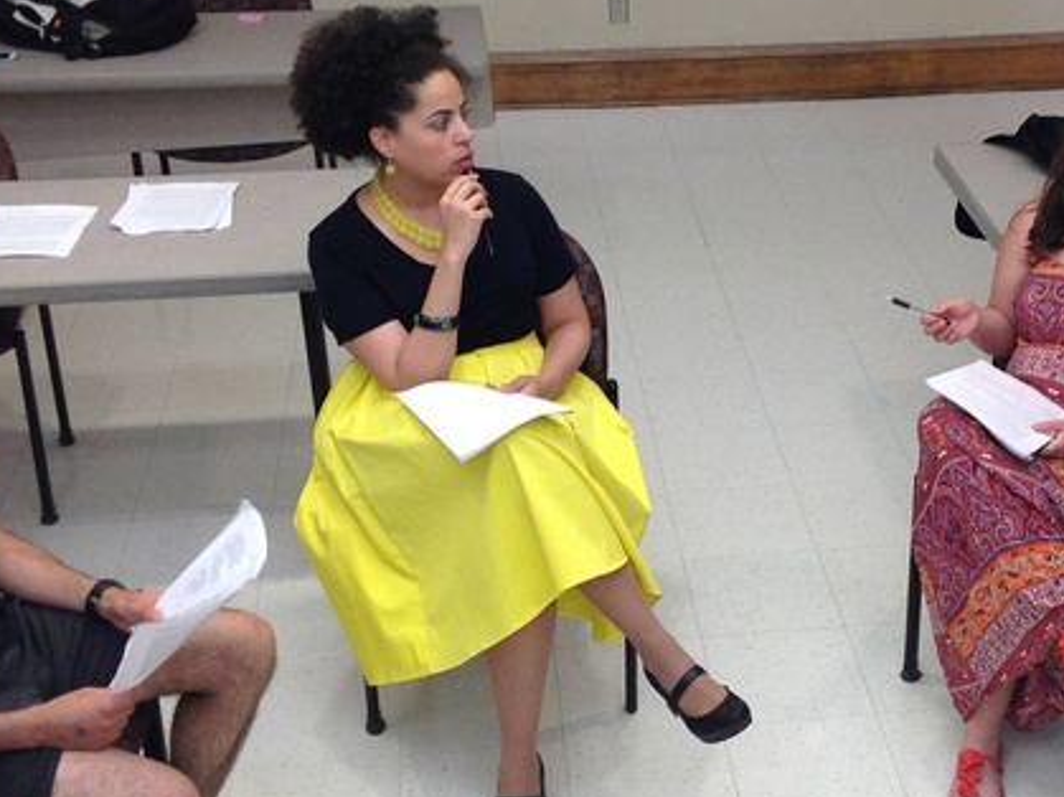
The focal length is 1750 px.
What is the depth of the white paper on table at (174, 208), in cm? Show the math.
Edge pixels: (114, 213), (232, 212)
True span ≈ 22.8 cm
Apparent span = √((232 − 114)² + (213 − 212)²) = 118 px
Depth = focal length × true span / apparent span = 1750 × 22.8 / 118 = 338.1 cm
